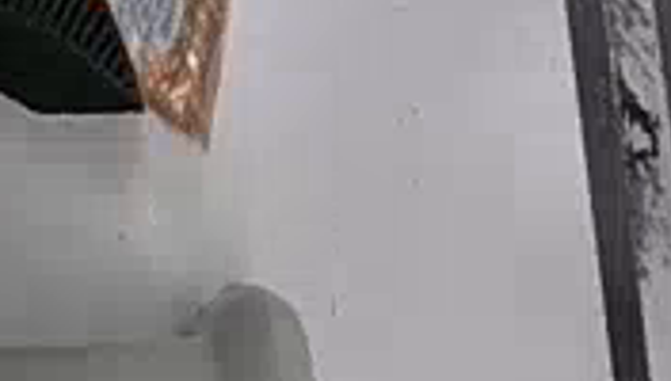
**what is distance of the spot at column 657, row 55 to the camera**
277.6 cm.

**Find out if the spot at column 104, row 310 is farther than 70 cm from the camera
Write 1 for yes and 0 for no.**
0

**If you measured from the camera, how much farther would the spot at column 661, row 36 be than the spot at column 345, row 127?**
240.3 cm.

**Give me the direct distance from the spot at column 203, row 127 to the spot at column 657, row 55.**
273.1 cm.

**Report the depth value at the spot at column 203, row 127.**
33.4 cm.

